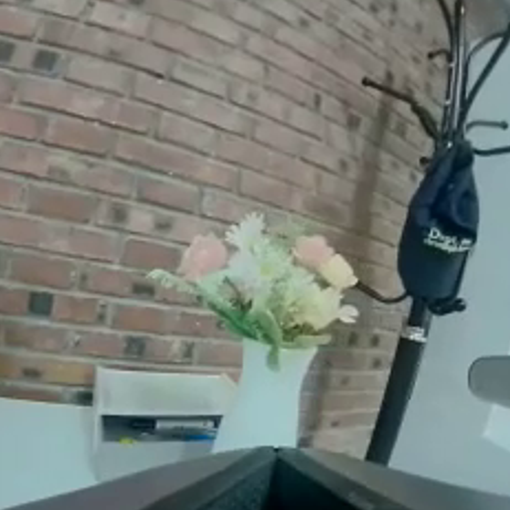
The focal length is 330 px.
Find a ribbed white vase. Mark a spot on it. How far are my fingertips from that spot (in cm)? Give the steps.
Where the fingertips would meet: pixel (286, 444), depth ~ 11.0 cm
Ribbed white vase: pixel (263, 418), depth ~ 33.1 cm
Forward = object depth - fingertip depth = 33.1 - 11.0 = 22.1 cm
Right of the fingertips ~ -0.8 cm
Down from the fingertips ~ 7.8 cm
Total distance = sqrt(forward**2 + right**2 + down**2) = sqrt(22.1**2 + (-0.8)**2 + 7.8**2) = 23.4 cm
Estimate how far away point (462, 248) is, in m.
0.518
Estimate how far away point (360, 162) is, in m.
0.773
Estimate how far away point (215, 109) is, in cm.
59.4
